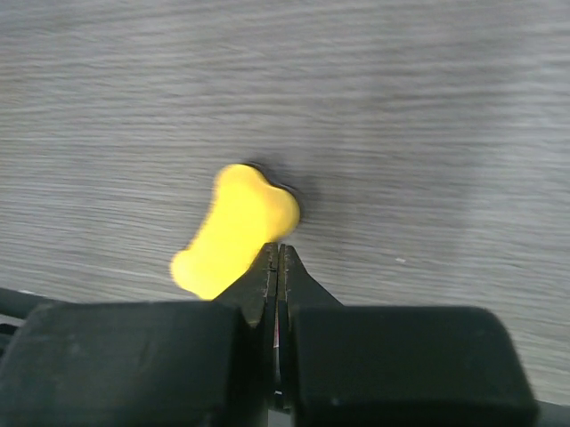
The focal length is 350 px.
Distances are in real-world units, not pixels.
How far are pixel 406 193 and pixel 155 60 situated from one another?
0.434 ft

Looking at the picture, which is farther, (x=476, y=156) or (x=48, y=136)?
(x=48, y=136)

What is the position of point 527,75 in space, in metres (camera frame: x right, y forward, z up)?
(0.087, 0.124, 0.050)

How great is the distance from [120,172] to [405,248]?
0.497ft

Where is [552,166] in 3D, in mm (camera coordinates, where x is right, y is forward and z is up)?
(99, 128, 17)

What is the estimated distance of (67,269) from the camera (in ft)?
0.721

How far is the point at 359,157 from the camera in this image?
5.86 inches

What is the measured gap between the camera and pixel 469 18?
0.125 meters

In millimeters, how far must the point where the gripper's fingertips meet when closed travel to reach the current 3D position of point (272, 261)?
30

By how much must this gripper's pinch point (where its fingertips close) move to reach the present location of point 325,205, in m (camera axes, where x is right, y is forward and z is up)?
(0.021, 0.009, 0.022)

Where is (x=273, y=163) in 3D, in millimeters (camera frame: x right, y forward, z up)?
(-6, 161, 23)

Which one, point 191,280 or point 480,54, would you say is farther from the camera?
point 191,280

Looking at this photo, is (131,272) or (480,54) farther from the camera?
(131,272)

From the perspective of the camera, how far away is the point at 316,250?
6.50 inches

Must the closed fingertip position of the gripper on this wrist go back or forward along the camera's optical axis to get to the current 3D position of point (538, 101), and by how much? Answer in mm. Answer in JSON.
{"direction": "back", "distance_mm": 25}

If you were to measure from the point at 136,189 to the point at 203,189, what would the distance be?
0.135ft

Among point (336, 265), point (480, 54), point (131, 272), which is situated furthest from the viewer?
point (131, 272)

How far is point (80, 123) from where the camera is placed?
0.189 m

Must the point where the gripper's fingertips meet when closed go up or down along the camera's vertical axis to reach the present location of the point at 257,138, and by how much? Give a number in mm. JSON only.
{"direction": "up", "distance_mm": 52}

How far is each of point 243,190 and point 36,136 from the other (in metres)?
0.143

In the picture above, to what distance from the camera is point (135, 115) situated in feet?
0.580

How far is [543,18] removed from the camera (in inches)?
4.68

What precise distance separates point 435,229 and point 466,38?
2.91 inches

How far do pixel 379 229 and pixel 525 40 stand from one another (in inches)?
3.42

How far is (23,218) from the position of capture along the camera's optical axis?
221 millimetres

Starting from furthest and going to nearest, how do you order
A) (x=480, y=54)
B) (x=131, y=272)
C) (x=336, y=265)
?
(x=131, y=272), (x=336, y=265), (x=480, y=54)

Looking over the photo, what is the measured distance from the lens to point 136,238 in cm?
19.7
